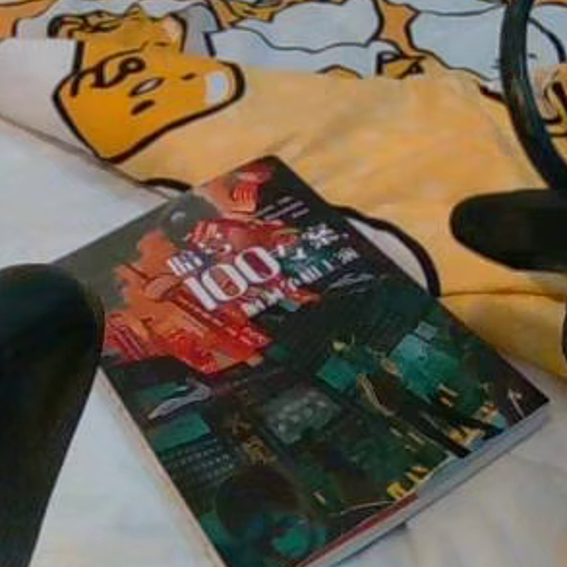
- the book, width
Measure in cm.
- 13.5 centimeters.
